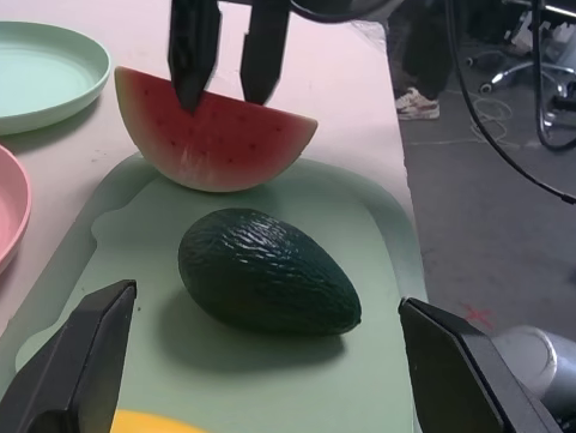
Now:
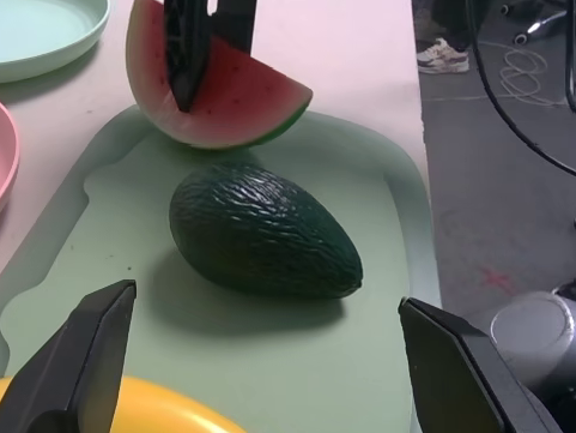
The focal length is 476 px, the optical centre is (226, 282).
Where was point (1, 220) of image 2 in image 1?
[13, 264]
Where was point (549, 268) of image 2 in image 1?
[527, 303]
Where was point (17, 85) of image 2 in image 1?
[22, 136]
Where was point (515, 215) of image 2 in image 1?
[492, 252]
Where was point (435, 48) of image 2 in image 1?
[407, 97]
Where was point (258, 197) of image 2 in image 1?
[264, 241]
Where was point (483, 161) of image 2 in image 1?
[459, 201]
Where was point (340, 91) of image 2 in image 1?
[329, 140]
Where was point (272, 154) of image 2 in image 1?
[274, 200]
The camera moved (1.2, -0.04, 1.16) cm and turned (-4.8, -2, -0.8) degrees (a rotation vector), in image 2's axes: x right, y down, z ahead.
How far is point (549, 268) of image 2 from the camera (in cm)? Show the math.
In image 1: (527, 303)
Lens distortion: small
Corrected for the turn = (527, 303) rotated by (4.8, 2, 0.8) degrees = (551, 268)
Disparity in x = 551 − 549 = 2 px, too small to triangulate
Depth ≈ 135.4 cm
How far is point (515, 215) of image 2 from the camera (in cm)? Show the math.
In image 1: (492, 252)
Lens distortion: small
Corrected for the turn = (492, 252) rotated by (4.8, 2, 0.8) degrees = (517, 215)
Disparity in x = 517 − 515 = 2 px, too small to triangulate
Depth ≈ 149.1 cm
